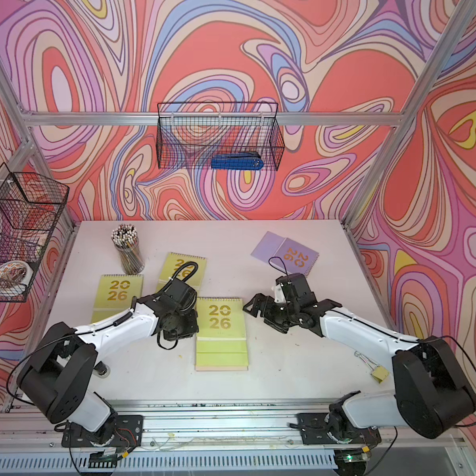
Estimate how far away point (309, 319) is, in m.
0.65
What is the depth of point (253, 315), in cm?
80.6
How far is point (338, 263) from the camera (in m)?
1.09
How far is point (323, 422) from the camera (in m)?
0.76
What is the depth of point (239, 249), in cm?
113.9
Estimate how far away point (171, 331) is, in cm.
74.3
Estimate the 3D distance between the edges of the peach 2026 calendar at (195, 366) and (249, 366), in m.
0.15
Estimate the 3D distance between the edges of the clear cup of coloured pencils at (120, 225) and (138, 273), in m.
0.20
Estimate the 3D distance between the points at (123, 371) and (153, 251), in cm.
44.9
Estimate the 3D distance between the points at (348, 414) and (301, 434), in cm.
16.8
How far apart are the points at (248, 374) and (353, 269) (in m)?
0.57
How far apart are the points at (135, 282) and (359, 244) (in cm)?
92.5
